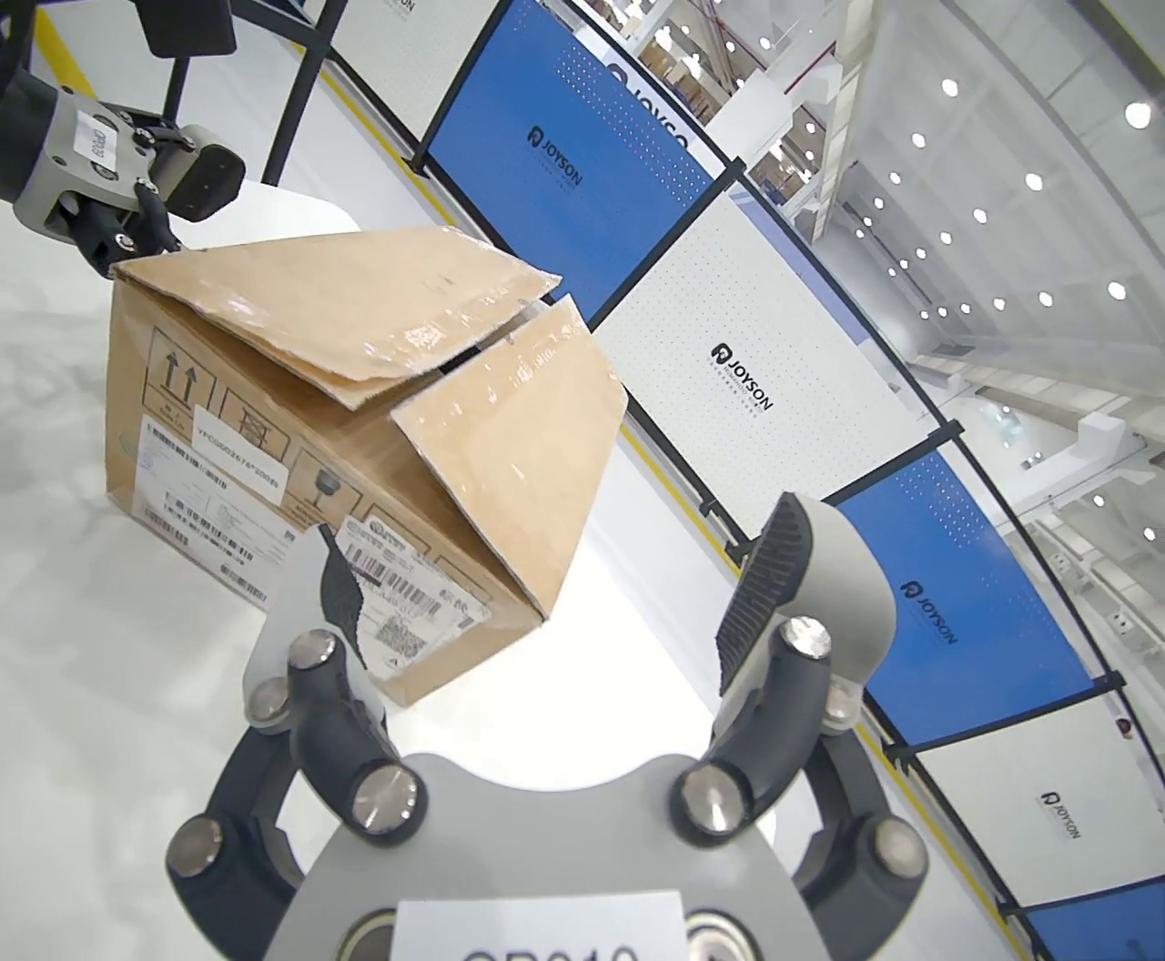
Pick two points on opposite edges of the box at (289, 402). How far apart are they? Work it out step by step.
True size ≈ 24.6 cm
Edge pixels: (111, 320), (579, 536)
Size in the image = √((579 − 111)² + (536 − 320)²) = 515 px
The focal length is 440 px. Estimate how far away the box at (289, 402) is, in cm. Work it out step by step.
Distance from the camera = focal length × true size ÷ size in the image = 440 × 24.6 ÷ 515 = 21.0 cm
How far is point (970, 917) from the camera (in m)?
1.800
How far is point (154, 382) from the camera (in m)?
0.203
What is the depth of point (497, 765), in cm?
32.6
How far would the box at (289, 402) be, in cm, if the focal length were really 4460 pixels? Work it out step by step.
Distance from the camera = focal length × true size ÷ size in the image = 4460 × 24.6 ÷ 515 = 213.0 cm
